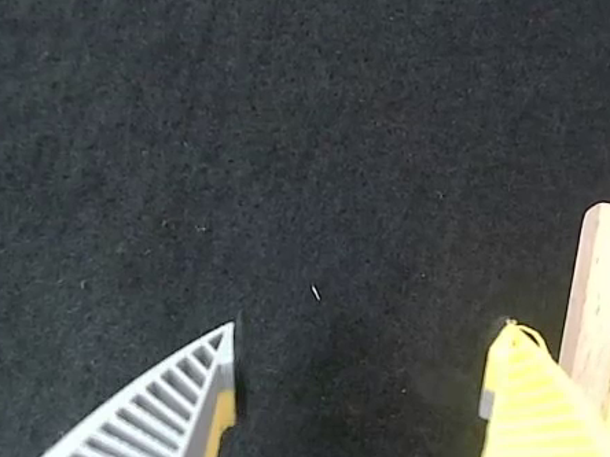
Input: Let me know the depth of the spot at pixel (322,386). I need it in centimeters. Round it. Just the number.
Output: 16
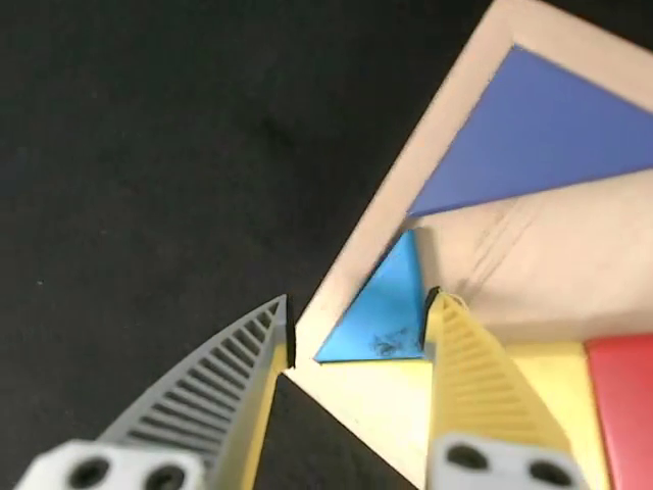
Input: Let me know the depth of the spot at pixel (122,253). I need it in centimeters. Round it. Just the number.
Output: 18
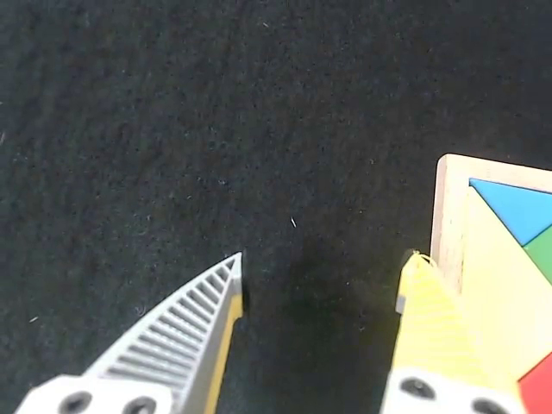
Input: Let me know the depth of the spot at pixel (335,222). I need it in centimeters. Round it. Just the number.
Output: 17
